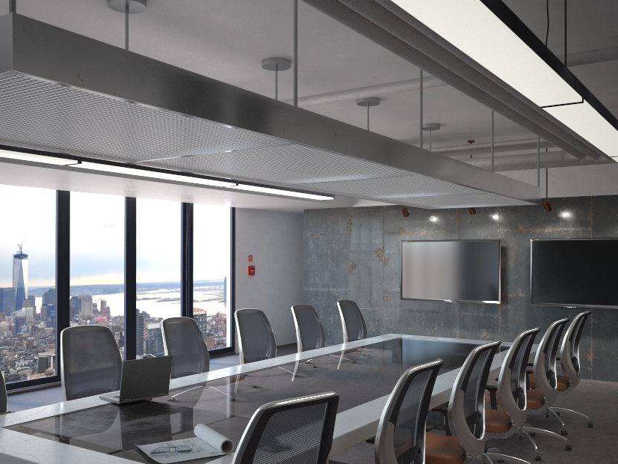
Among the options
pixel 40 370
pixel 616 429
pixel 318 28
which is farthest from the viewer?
pixel 40 370

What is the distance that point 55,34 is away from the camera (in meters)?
2.34

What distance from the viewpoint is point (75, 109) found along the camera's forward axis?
286 centimetres

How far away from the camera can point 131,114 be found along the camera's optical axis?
2951mm

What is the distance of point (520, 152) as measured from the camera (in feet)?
32.0

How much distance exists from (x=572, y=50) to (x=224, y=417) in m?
3.97

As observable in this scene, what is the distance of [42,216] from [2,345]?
1685 millimetres

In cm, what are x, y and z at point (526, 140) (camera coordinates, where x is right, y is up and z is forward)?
(274, 115, 840)

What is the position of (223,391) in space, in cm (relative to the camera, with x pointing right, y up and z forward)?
(-60, -111, 458)

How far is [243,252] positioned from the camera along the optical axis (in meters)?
11.8

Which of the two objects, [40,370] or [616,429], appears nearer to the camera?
[616,429]

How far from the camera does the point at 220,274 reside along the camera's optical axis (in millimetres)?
11307

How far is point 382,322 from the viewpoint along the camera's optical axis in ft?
35.7

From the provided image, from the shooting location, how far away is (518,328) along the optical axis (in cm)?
966

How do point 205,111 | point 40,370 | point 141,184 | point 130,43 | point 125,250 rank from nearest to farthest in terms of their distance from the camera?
point 205,111 < point 130,43 < point 141,184 < point 40,370 < point 125,250

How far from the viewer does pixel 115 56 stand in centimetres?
256

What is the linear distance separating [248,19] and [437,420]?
13.5ft

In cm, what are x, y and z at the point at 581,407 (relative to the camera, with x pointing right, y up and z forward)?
(306, -197, 739)

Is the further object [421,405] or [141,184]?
[141,184]

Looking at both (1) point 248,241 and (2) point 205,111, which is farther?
(1) point 248,241

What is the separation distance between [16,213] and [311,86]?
422 centimetres

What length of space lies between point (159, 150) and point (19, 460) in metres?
1.85

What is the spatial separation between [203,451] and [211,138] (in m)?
1.60
